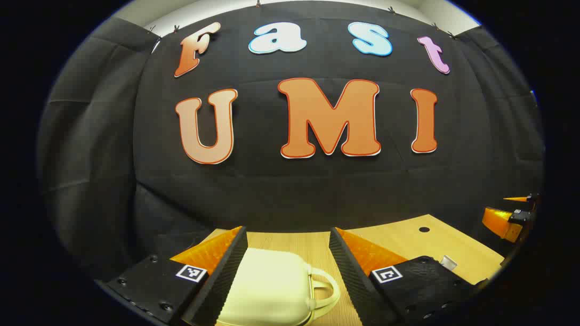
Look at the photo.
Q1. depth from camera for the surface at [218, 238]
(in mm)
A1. About 115 mm from the camera.

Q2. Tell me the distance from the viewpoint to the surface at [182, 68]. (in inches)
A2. Its depth is about 22.8 in.

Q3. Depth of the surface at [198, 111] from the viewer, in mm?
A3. Somewhere near 628 mm.

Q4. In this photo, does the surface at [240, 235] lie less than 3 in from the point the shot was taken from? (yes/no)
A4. No.

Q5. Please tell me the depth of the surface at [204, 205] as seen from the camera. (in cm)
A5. The depth is 72.0 cm.

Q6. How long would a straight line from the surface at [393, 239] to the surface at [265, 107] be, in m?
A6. It comes to 0.759 m.

